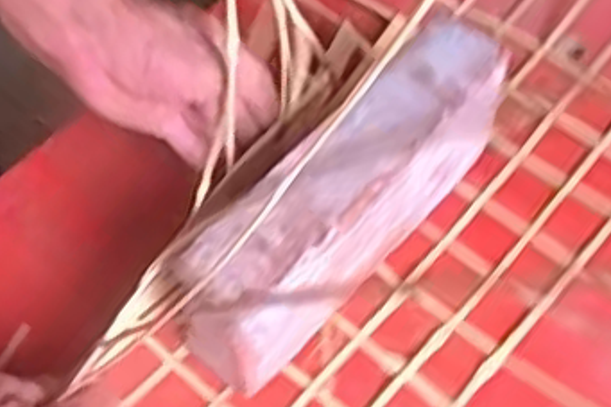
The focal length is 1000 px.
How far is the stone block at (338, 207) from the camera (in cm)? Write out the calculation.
Edge pixels: (187, 349), (496, 42)
Real span ≈ 24.9 cm
Span in the image = √((496 - 187)² + (349 - 42)²) = 436 px
Distance from the camera = focal length · real span / span in the image = 1000 · 24.9 / 436 = 57.1 cm
